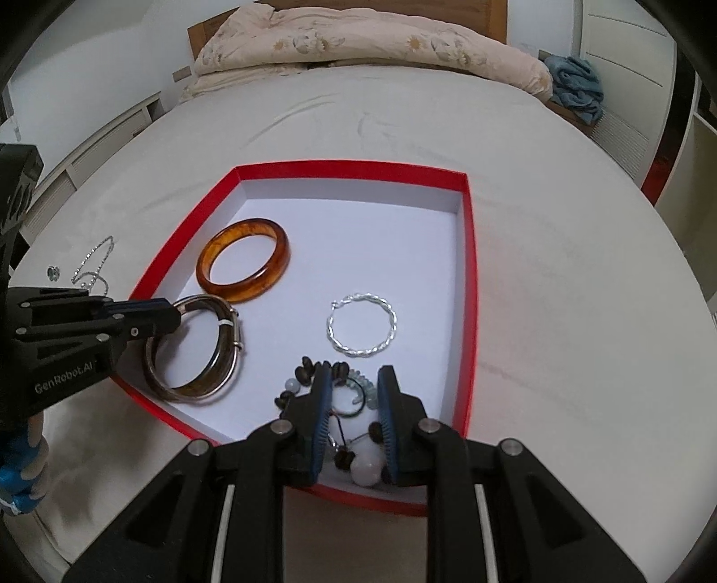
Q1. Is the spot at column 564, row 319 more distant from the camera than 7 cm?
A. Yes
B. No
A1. A

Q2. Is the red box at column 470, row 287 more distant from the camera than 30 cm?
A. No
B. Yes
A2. A

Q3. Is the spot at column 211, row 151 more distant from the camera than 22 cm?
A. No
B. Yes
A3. B

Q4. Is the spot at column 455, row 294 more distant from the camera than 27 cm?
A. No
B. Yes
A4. A

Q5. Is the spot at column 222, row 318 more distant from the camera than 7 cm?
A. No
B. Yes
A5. B

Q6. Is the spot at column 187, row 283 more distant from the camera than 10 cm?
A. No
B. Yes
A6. B

